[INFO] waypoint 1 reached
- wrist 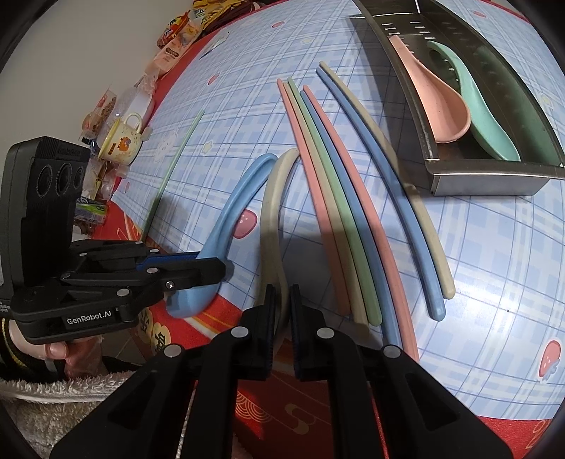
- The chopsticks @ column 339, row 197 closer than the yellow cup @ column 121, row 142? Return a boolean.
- True
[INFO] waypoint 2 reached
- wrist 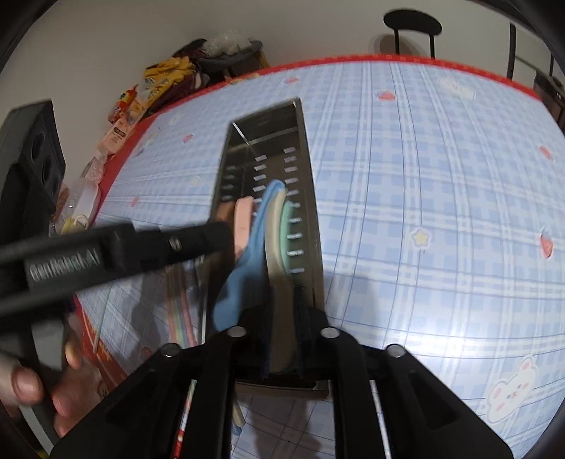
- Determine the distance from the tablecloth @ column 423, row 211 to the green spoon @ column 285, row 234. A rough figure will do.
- 5 inches.
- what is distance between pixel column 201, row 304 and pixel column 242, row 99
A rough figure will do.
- 14 inches.
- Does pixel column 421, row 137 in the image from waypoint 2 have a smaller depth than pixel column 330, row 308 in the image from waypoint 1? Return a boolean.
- False
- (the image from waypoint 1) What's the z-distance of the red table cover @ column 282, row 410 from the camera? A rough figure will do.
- 4 inches.
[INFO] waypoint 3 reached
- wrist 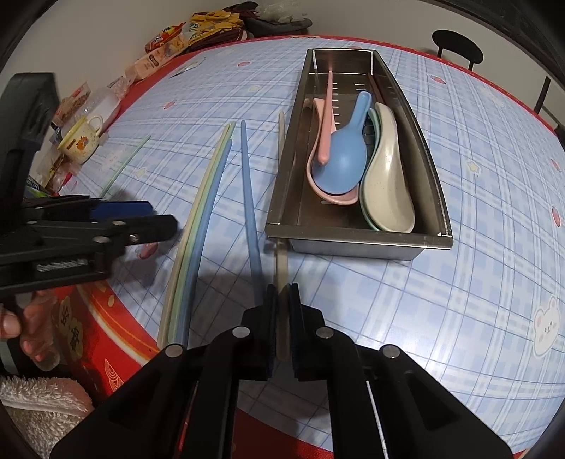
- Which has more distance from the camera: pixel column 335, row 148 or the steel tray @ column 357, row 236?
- Pixel column 335, row 148.
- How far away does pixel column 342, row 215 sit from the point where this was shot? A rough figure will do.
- 6 inches.
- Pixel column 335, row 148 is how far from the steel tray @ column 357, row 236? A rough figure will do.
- 3 inches.
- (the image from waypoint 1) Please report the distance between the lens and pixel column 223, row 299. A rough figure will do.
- 6 inches.
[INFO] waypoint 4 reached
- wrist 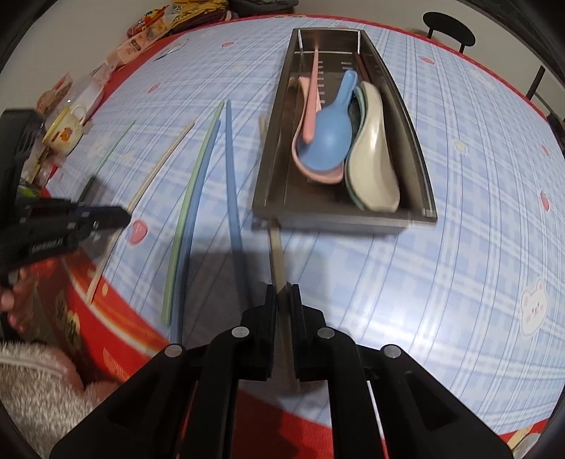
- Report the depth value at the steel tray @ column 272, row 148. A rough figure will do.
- 5 inches.
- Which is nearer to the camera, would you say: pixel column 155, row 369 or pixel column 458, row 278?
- Pixel column 155, row 369.
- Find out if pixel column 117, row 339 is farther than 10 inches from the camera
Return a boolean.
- False
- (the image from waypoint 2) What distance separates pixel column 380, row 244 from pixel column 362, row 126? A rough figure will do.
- 6 inches.
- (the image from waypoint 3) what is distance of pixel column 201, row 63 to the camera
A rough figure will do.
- 16 inches.
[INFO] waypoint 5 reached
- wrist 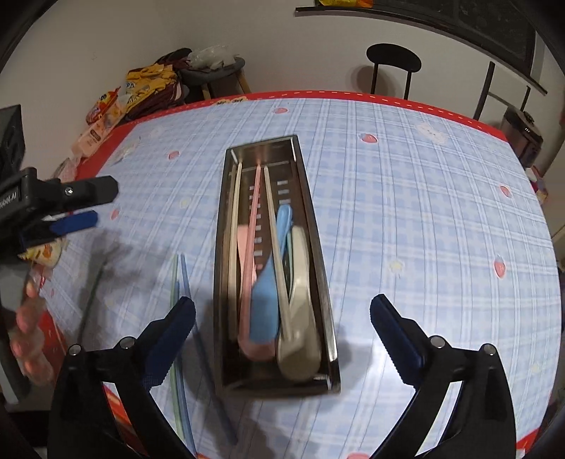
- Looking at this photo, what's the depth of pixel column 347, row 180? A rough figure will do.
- 10 inches.
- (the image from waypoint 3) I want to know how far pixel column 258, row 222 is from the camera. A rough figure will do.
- 6 inches.
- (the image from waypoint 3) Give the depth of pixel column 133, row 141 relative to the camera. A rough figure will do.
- 11 inches.
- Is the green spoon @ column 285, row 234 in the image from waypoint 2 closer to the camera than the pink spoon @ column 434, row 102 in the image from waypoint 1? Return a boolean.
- False
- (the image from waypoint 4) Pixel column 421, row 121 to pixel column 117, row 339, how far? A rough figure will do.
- 14 inches.
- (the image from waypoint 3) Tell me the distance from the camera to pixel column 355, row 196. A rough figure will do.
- 5 inches.
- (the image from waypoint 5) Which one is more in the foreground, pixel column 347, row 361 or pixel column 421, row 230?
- Pixel column 347, row 361.
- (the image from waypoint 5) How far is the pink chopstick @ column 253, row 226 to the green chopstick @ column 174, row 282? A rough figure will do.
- 5 inches.
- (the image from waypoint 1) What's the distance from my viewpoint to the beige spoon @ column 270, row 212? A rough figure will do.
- 5 inches.
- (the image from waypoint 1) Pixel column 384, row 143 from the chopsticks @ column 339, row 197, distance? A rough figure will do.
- 2 inches.
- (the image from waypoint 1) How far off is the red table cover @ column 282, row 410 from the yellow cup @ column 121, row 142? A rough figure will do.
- 20 inches.
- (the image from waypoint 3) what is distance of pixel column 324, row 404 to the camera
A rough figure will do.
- 4 inches.
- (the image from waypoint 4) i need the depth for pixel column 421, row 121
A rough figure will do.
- 6 inches.
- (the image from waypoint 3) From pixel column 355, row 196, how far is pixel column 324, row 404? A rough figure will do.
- 5 inches.
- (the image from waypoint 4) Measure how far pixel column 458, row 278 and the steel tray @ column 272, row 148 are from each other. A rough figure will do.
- 6 inches.
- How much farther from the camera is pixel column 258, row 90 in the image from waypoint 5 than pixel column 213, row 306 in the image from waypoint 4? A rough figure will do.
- 36 inches.
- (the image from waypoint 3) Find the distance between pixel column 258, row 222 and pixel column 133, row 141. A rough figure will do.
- 12 inches.
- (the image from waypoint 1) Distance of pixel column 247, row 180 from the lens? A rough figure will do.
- 6 inches.
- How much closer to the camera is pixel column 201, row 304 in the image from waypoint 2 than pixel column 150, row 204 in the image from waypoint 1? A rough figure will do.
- 3 inches.
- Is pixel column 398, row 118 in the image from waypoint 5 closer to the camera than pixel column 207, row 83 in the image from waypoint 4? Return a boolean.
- False
